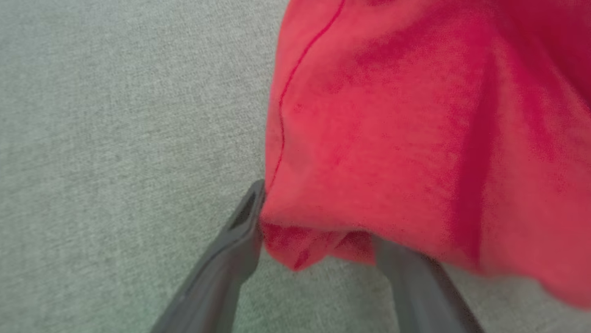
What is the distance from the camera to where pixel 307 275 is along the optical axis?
0.104 m

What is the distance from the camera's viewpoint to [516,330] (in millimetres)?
100

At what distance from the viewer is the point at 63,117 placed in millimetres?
132

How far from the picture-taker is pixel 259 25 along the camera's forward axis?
0.168 meters

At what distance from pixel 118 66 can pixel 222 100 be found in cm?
5.7

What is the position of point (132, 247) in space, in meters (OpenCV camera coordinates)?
(-0.058, 0.029, 0.106)

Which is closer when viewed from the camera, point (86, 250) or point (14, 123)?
point (86, 250)

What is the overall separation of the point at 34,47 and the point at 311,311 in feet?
0.618

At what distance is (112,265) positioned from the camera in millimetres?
103

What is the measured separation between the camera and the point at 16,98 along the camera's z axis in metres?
0.138

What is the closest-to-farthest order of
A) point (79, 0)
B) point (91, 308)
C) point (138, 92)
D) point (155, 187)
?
1. point (91, 308)
2. point (155, 187)
3. point (138, 92)
4. point (79, 0)

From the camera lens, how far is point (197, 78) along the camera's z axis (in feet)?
0.478

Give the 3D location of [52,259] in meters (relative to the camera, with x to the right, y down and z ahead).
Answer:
(-0.085, 0.033, 0.103)

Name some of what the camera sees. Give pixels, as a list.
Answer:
- red fabric (441, 101)

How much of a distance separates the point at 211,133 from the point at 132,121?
3.5cm

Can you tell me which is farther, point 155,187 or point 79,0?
point 79,0

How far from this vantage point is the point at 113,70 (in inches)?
5.80

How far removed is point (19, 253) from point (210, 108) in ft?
0.290
